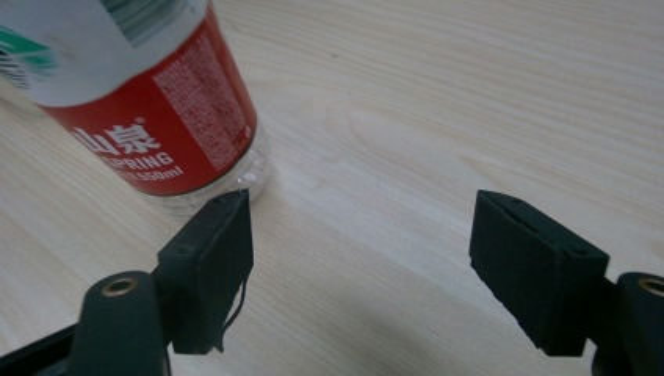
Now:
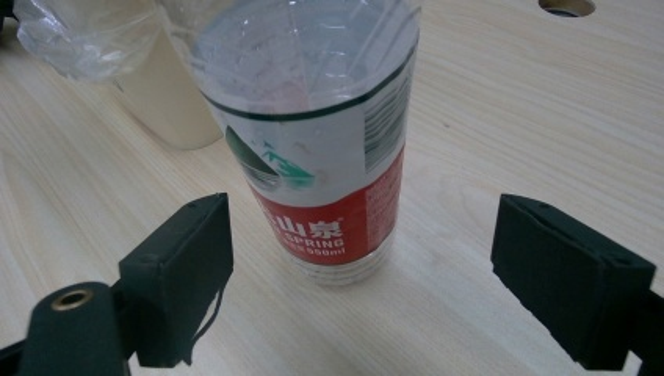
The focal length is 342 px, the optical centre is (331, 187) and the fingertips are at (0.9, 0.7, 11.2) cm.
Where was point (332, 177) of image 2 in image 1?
[81, 50]
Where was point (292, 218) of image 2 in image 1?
[84, 128]
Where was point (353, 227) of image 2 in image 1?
[169, 134]
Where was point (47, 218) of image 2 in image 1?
out of view
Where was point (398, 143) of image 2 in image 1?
[185, 14]
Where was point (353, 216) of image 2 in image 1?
[158, 117]
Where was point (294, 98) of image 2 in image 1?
out of view
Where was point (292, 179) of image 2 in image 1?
[24, 56]
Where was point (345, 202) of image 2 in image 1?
[130, 94]
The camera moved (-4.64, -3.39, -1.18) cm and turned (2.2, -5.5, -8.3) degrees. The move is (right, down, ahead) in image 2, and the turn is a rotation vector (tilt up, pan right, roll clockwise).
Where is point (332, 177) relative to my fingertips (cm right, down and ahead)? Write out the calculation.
In image 1: (81, 50)
Lens distortion: small
Corrected for the turn = (81, 50) rotated by (-2.2, 5.5, 8.3) degrees = (151, 43)
Parallax in x = 151 - 332 = -181 px
Pixels from centre = 151 - 331 = -180 px
Depth = (focal length × move right - pixels from centre × move ahead) / parallax = (342 × (-4.64) - (-180) × (-1.18)) / (-181) = (-1586.88 - 212.4) / (-181) = -1799.28 / (-181) = 9.9 cm
Right of the camera = (x - centre x) × depth / focal length = (332 - 331) × 9.9 / 342 = 0.0 cm
Down from the camera = (y - centre y) × depth / focal length = (177 - 187) × 9.9 / 342 = -0.3 cm
From the fingertips = (right, down, depth) - fingertips = (0.0, -0.3, 9.9) - (0.9, 0.7, 11.2) = (-0.9, -1.0, -1.3) cm
Between the fingers? maybe
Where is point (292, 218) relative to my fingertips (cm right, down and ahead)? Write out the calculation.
In image 1: (84, 128)
Lens distortion: small
Corrected for the turn = (84, 128) rotated by (-2.2, 5.5, 8.3) degrees = (141, 114)
Parallax in x = 141 - 292 = -151 px
Pixels from centre = 141 - 331 = -190 px
Depth = (focal length × move right - pixels from centre × move ahead) / parallax = (342 × (-4.64) - (-190) × (-1.18)) / (-151) = (-1586.88 - 224.2) / (-151) = -1811.08 / (-151) = 12.0 cm
Right of the camera = (x - centre x) × depth / focal length = (292 - 331) × 12.0 / 342 = -1.4 cm
Down from the camera = (y - centre y) × depth / focal length = (218 - 187) × 12.0 / 342 = 1.1 cm
From the fingertips = (right, down, depth) - fingertips = (-1.4, 1.1, 12.0) - (0.9, 0.7, 11.2) = (-2.3, 0.4, 0.8) cm
Between the fingers? maybe
